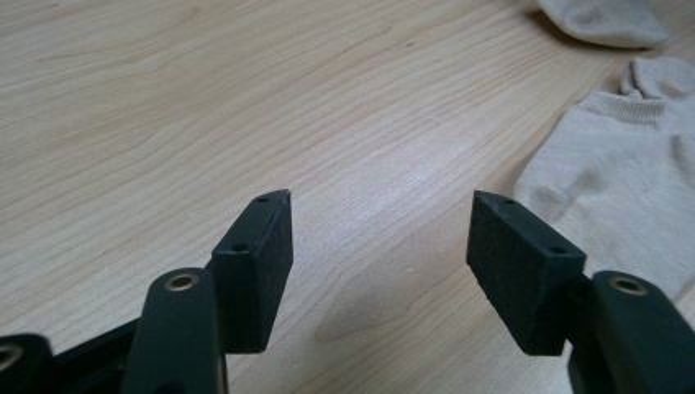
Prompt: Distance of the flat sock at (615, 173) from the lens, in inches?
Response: 6.6 inches

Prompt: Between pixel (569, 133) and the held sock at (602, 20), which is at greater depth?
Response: The held sock at (602, 20)

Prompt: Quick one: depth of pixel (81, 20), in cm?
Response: 22.9 centimetres

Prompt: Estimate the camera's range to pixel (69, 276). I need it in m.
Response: 0.139 metres

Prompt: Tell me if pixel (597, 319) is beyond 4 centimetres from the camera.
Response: Yes

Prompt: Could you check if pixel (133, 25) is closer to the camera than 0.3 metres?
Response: Yes

